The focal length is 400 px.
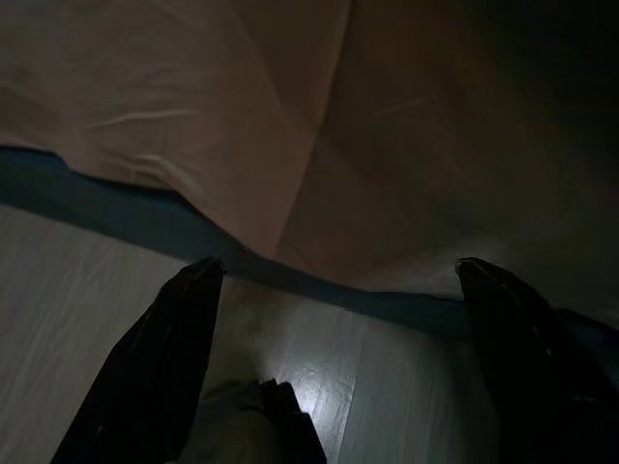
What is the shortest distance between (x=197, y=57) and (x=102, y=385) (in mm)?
142

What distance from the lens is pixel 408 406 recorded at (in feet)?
1.652

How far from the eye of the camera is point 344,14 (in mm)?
127

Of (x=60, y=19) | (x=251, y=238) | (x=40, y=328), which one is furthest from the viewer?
(x=40, y=328)

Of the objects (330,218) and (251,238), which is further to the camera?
(251,238)

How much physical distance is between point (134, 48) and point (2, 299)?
46.5 centimetres

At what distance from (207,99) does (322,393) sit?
0.408 m

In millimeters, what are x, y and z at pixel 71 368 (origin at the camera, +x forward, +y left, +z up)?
(463, 285, -163)

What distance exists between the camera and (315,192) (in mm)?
214

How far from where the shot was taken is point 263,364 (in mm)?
493

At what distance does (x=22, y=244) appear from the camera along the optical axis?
515 millimetres

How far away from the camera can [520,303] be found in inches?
3.23

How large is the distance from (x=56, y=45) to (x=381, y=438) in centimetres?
50.5

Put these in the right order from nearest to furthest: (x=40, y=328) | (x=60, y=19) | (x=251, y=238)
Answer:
(x=60, y=19) < (x=251, y=238) < (x=40, y=328)

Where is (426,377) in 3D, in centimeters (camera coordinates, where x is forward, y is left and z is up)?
(50.8, -14.6, -19.0)

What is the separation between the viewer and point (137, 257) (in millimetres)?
518

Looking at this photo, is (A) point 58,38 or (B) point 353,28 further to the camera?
(A) point 58,38

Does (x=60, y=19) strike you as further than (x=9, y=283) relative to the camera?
No

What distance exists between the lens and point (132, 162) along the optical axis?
0.895 ft

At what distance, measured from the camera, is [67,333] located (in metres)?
0.475

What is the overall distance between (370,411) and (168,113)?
17.19 inches

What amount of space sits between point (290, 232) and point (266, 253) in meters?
0.044

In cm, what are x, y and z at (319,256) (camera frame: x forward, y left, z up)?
(26.8, -0.5, -1.7)
